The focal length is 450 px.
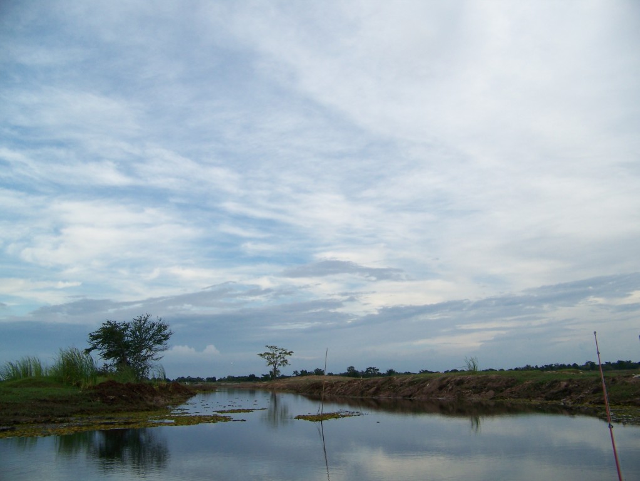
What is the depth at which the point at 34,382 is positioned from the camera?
1313 inches

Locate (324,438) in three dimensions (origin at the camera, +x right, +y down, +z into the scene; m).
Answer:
(0.22, 9.21, 21.09)

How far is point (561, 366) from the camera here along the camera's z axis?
60.3 meters

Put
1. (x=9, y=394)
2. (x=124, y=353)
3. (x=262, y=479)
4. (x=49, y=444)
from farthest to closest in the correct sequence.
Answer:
(x=124, y=353) → (x=9, y=394) → (x=49, y=444) → (x=262, y=479)

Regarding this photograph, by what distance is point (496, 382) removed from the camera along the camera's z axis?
3922cm

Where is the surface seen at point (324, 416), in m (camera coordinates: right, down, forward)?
(0.31, 11.70, 30.12)

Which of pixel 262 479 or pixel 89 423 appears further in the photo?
pixel 89 423

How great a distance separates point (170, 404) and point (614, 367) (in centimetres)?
4531

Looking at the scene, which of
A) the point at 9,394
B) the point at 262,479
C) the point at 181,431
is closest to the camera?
the point at 262,479

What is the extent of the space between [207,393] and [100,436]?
54.1 metres

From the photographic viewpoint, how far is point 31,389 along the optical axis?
29859 mm

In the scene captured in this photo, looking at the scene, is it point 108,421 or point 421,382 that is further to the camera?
point 421,382

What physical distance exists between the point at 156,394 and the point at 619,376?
3666cm

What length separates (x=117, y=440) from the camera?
65.2 ft

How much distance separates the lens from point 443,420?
2564 centimetres

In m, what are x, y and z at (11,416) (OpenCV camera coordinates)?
(-16.50, 9.40, 24.20)

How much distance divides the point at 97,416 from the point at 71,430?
6989 millimetres

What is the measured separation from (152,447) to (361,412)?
1845 centimetres

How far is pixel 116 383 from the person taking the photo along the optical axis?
112 ft

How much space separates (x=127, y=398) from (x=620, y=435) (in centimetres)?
3114

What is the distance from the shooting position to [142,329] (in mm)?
59688

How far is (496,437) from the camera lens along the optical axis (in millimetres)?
19000
